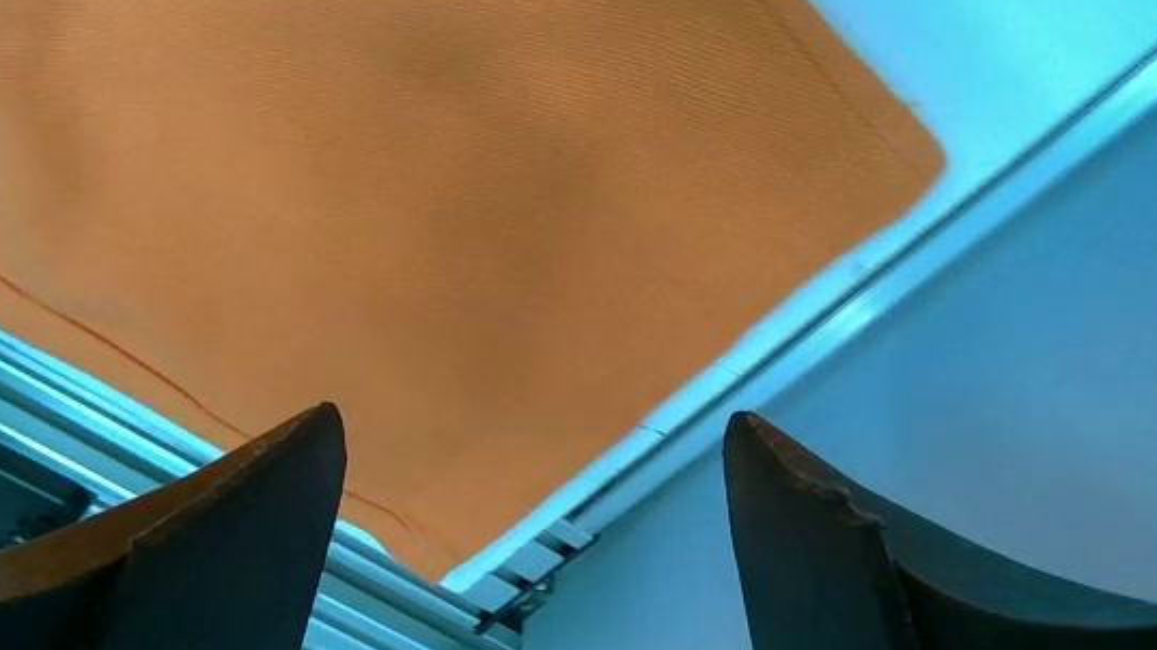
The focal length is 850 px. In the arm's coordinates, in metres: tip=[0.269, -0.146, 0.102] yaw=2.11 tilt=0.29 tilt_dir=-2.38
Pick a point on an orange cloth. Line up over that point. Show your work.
Orange cloth: pixel (309, 130)
Where the gripper would land: (568, 203)
Gap right in the image ≈ -0.068 m
Gap up in the image ≈ 0.017 m
Image right, in the arm's axes = (cos(yaw), sin(yaw)) = (cos(2.11), sin(2.11)) = (-0.513, 0.858)
Image up, in the arm's axes = (-sin(yaw), cos(yaw)) = (-0.858, -0.513)
Move = gap right × image right + gap up × image up = -0.068 × (-0.513, 0.858) + 0.017 × (-0.858, -0.513) = (0.020, -0.067) m
New position = tip + move = (0.269, -0.146) + (0.020, -0.067) = (0.289, -0.213) m
Length of the move = √(0.020² + (-0.067)²) = 0.070 m
Lined up before moving (within 0.02 m)? 0.070 ≥ 0.02, so no
